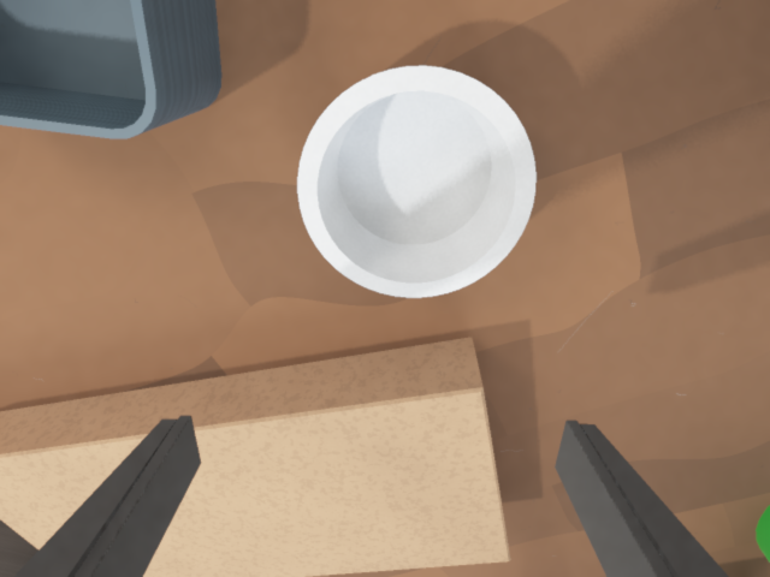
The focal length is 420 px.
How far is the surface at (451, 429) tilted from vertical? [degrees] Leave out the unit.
90
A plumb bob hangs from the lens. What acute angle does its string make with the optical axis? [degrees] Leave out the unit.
32
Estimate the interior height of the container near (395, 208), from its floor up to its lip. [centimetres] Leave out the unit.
1.6
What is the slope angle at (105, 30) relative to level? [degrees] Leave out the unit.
0
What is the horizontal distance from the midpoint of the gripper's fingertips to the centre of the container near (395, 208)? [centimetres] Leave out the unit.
4.2
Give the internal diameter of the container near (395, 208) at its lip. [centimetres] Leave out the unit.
4.0
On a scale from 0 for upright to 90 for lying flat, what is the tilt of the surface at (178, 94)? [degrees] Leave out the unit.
0
